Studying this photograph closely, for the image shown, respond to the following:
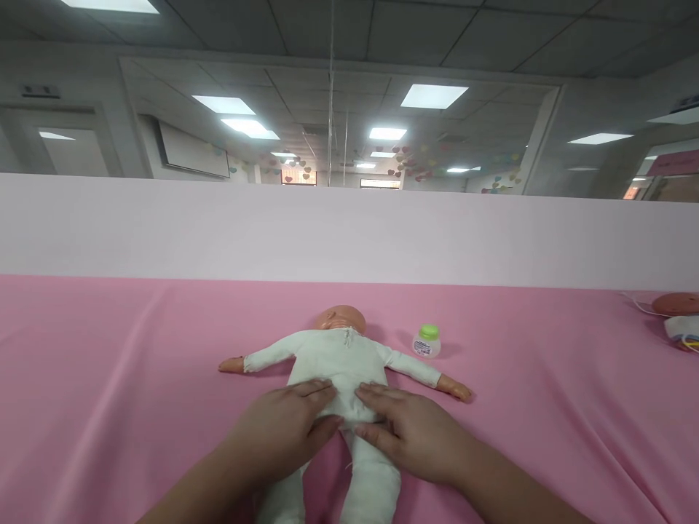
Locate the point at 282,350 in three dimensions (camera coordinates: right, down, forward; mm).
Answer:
(-128, 223, 443)

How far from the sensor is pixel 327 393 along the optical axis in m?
0.333

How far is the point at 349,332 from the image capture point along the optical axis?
0.474 meters

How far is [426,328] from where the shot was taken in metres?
0.499

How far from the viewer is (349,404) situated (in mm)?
336

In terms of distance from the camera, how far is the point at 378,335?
599 millimetres

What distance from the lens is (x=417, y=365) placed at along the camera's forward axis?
450 mm

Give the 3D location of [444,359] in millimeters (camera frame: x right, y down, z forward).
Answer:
(211, 288, 514)

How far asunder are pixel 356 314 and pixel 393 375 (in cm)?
17.7

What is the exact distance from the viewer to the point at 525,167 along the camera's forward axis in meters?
2.452

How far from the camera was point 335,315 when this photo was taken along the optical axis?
1.723ft

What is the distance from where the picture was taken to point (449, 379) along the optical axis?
1.404 feet

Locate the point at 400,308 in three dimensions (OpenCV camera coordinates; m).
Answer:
(0.161, 0.195, 0.731)
